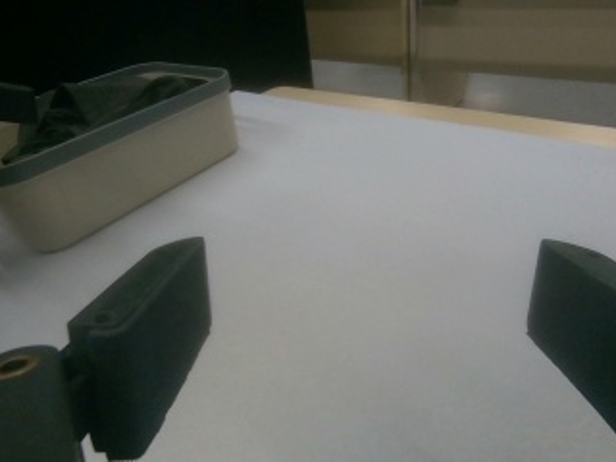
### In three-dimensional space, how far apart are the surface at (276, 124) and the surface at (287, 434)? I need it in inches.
17.0 inches.

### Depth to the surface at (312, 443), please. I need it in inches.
8.2 inches.

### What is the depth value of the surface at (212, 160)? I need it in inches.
19.1 inches.

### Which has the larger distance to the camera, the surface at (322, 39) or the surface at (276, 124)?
The surface at (322, 39).

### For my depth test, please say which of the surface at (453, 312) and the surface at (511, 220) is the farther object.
The surface at (511, 220).

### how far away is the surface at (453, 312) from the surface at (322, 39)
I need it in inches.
71.2 inches.

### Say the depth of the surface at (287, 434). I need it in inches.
8.5 inches.

